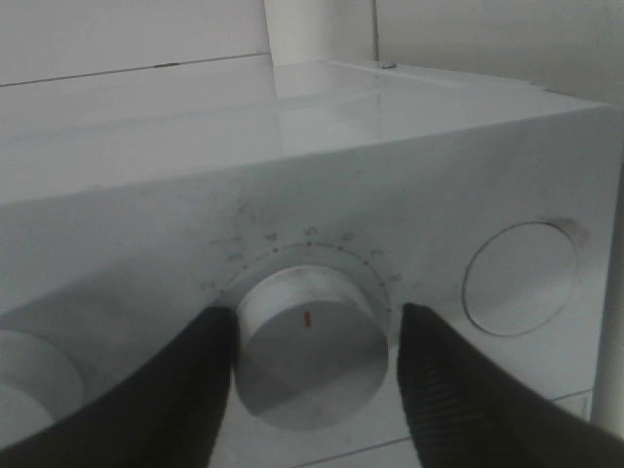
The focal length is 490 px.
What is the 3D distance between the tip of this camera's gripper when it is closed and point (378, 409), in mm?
39

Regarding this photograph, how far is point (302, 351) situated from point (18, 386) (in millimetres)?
60

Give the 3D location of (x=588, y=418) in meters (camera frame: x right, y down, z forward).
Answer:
(0.091, 0.067, 0.162)

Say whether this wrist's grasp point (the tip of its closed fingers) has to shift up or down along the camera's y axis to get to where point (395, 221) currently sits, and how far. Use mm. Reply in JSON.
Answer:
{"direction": "up", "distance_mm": 29}

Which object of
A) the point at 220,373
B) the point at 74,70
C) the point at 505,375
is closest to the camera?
the point at 505,375

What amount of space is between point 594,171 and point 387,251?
6.0 cm

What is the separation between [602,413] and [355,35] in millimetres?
314

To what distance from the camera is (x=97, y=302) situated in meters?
0.115

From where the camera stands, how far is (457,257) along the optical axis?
0.130 meters

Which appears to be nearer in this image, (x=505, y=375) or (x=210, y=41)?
(x=505, y=375)

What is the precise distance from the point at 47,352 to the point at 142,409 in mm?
52

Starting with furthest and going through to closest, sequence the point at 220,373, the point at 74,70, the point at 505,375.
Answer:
the point at 74,70, the point at 220,373, the point at 505,375

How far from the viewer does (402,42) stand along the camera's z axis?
31.1 cm

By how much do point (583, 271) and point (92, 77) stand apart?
669 millimetres

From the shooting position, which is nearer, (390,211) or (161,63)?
(390,211)

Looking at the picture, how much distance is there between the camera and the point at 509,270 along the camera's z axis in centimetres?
13.5

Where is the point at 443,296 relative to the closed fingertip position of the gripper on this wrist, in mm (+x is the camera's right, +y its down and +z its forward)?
(36, -9, 13)

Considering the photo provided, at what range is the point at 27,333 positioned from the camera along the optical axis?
4.44 inches

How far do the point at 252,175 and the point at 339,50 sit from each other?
359mm

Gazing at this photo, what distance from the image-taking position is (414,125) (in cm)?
13.2

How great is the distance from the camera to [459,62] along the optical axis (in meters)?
0.244

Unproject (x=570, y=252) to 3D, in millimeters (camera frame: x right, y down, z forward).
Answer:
(73, 10, 138)

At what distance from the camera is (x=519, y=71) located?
0.649 ft

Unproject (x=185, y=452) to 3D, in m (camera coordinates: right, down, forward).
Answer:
(-0.022, 0.041, 0.085)

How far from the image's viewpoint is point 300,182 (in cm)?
11.5

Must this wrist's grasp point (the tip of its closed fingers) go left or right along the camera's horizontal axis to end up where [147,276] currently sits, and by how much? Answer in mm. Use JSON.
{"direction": "left", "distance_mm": 39}

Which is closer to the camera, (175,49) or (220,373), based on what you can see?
(220,373)
